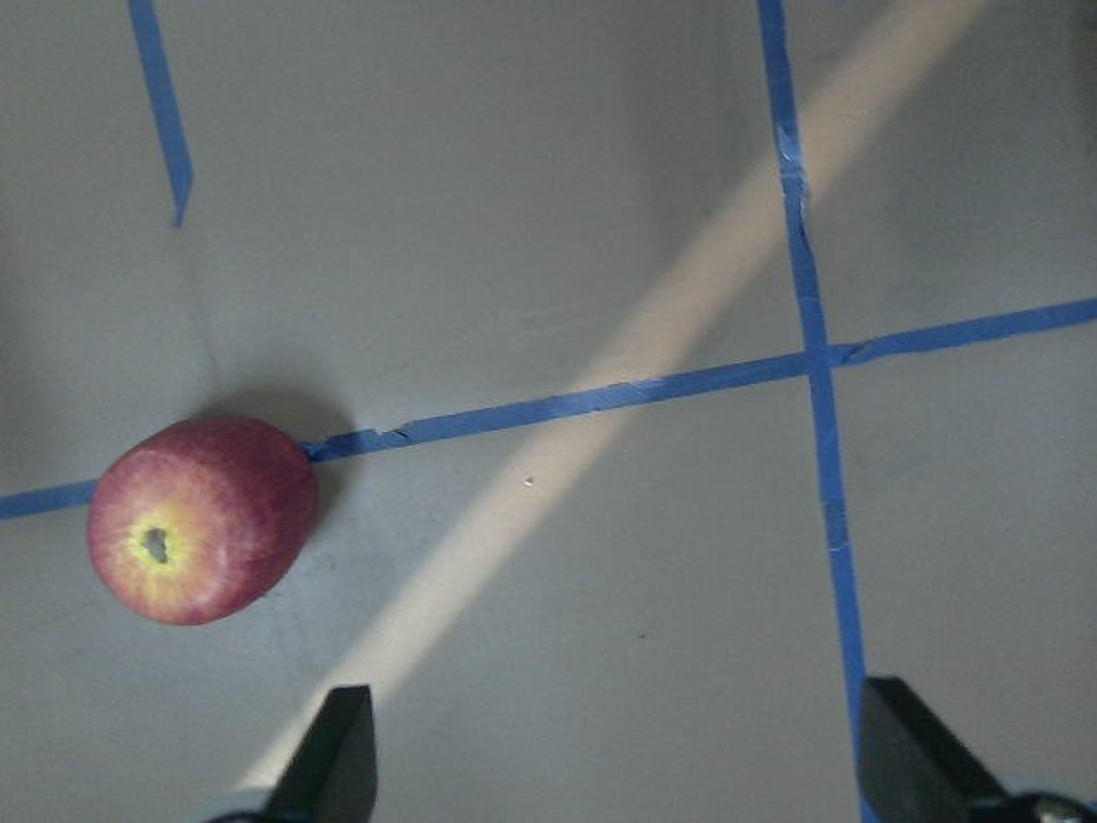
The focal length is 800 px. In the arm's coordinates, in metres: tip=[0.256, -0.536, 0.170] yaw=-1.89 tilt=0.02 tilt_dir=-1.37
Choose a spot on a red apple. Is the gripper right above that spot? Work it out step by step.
Red apple: at (203, 513)
Going straight down, the gripper lands at: (572, 503)
Error right in the picture: about -0.130 m
Error up in the picture: about 0.014 m
Picture right, in the arm's axes = (cos(yaw), sin(yaw)) = (cos(-1.89), sin(-1.89)) = (-0.314, -0.949)
Picture up, in the arm's axes = (-sin(yaw), cos(yaw)) = (0.949, -0.314)
Move = error right * picture right + error up * picture up = -0.130 * (-0.314, -0.949) + 0.014 * (0.949, -0.314) = (0.054, 0.119) m
Target = tip + move = (0.256, -0.536) + (0.054, 0.119) = (0.310, -0.417) m
Distance to move = sqrt(0.054^2 + 0.119^2) = 0.131 m
Lined up (within 0.02 m)? 0.131 >= 0.02, so no
